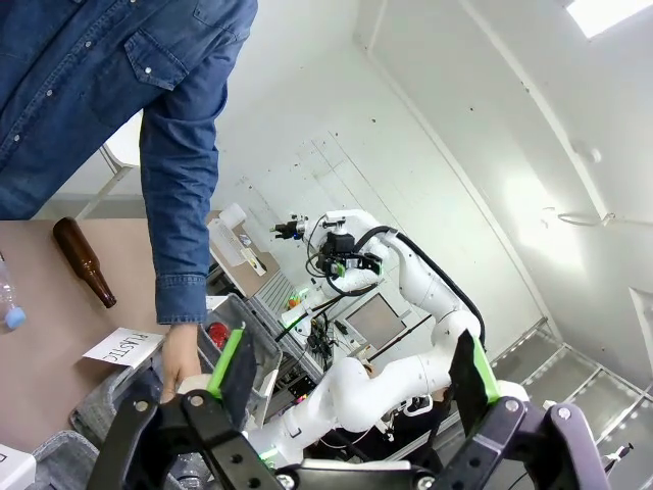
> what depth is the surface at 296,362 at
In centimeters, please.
213.5cm
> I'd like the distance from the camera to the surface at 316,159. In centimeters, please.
314.7cm
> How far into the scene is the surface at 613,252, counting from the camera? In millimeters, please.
1895mm
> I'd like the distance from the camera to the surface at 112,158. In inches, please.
42.1in
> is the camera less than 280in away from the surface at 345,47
yes
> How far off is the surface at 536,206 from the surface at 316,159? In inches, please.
72.9in
